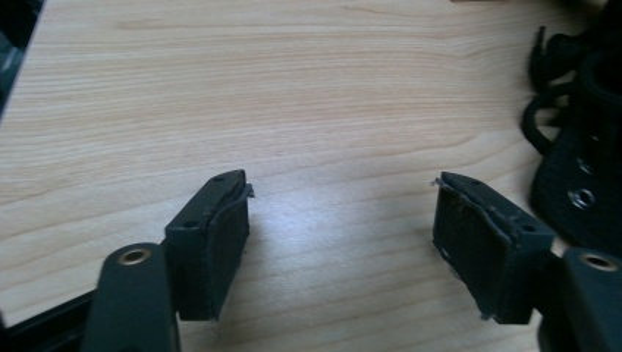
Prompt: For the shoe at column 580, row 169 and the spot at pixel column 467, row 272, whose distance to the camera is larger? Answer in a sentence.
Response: The shoe at column 580, row 169 is deeper.

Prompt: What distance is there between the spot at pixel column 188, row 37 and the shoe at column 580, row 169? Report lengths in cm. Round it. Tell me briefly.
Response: Approximately 18 cm.

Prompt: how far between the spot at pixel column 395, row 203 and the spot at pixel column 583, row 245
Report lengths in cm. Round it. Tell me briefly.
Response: Estimated: 7 cm.

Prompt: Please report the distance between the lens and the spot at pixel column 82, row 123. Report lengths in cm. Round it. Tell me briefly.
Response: Roughly 13 cm from the viewpoint.

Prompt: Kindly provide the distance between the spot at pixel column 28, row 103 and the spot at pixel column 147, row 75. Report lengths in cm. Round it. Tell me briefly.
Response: Close to 5 cm.

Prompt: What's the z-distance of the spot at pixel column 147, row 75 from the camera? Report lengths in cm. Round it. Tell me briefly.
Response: About 14 cm.

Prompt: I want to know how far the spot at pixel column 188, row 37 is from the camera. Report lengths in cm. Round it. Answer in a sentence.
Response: The depth is 16 cm.

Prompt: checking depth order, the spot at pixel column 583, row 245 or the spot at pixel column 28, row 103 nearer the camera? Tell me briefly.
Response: the spot at pixel column 583, row 245

